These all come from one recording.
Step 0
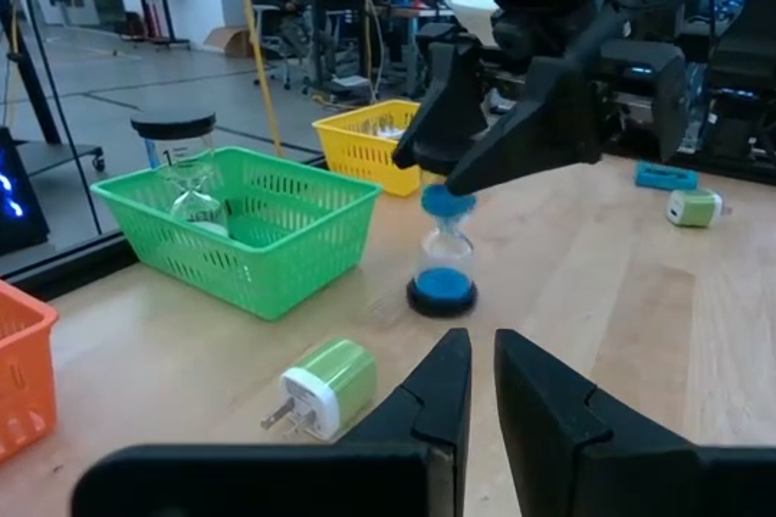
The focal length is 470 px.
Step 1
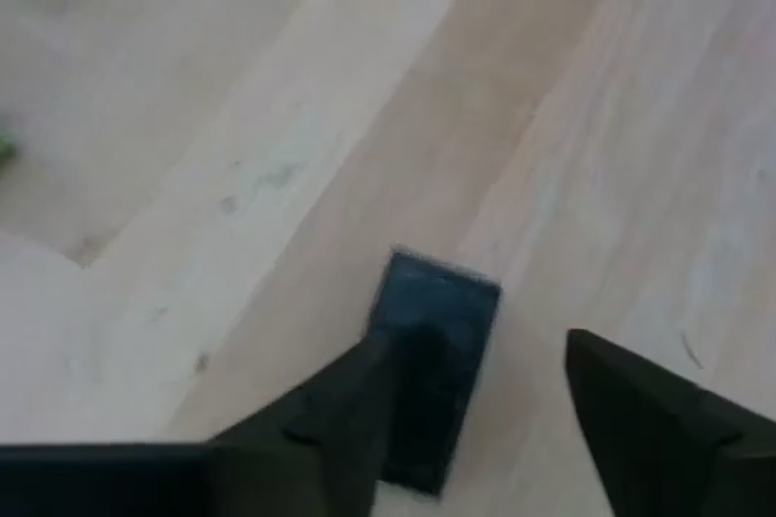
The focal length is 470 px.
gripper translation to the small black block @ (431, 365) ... 0.4 inches left; 0.4 inches down; 0.3 inches forward
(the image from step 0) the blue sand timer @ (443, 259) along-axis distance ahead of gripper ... 6.7 inches
